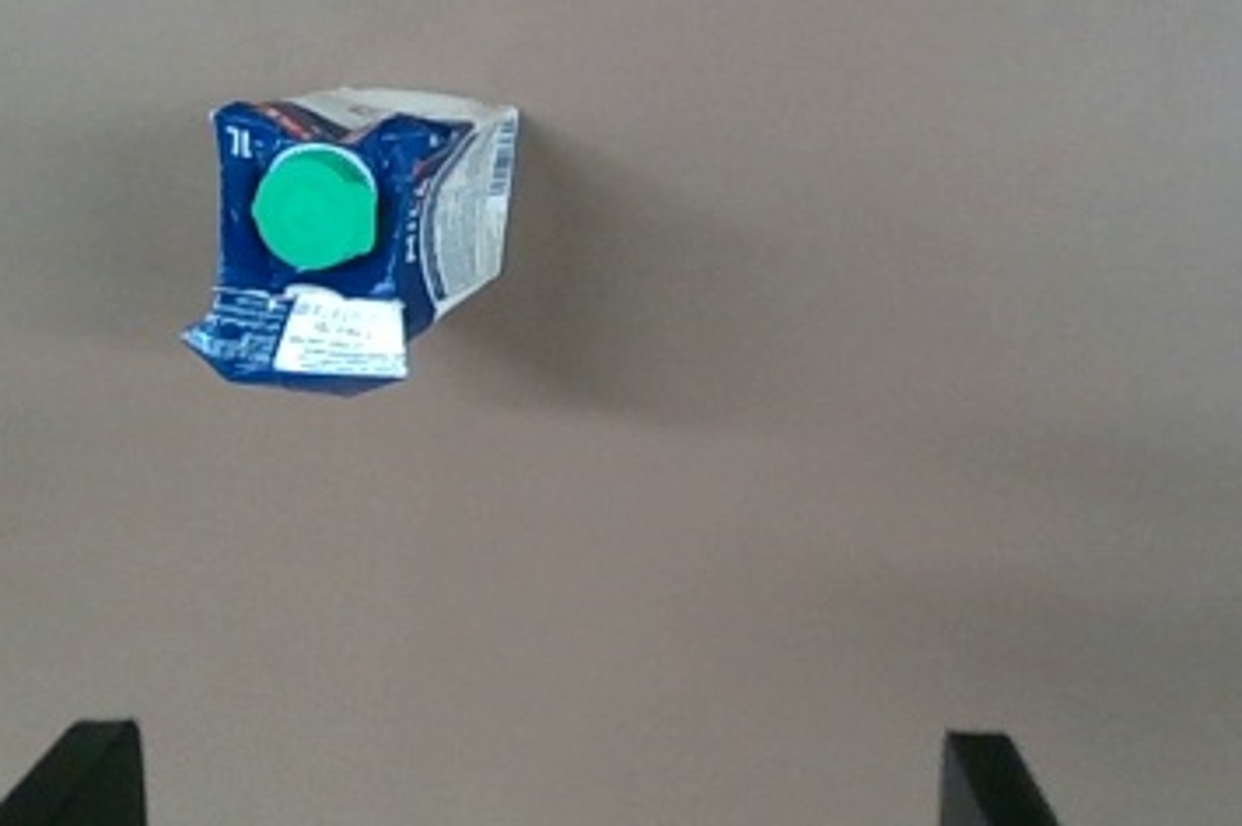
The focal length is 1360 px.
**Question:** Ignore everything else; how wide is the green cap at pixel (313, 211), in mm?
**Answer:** around 34 mm

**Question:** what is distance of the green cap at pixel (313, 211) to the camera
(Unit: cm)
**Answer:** around 36.7 cm

